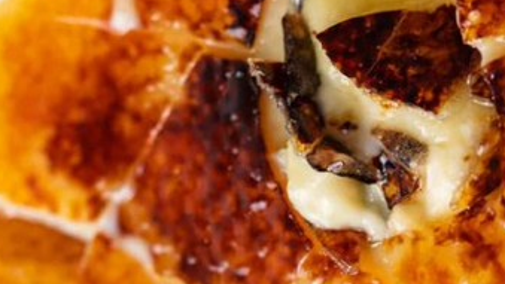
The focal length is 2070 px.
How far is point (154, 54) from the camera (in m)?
0.298
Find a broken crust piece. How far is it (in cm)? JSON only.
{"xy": [402, 54], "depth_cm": 27.2}
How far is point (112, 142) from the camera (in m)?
0.302
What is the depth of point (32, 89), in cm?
30.1
